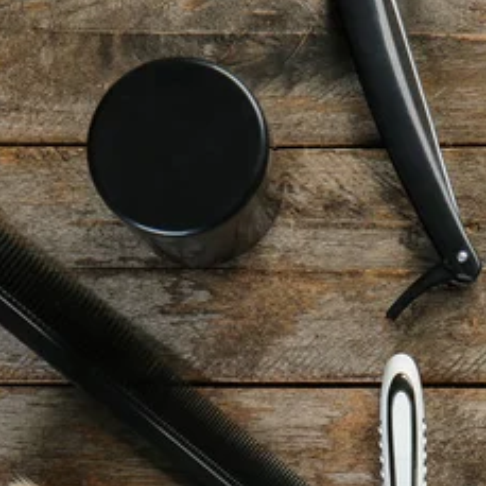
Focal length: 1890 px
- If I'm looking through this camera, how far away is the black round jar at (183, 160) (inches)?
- 28.0 in
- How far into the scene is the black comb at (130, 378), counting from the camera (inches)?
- 29.8 in
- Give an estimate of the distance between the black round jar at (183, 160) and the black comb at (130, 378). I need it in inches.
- 3.8 in
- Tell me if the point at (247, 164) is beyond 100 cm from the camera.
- no
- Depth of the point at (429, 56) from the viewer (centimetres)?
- 78.5 cm
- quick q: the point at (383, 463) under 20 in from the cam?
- no
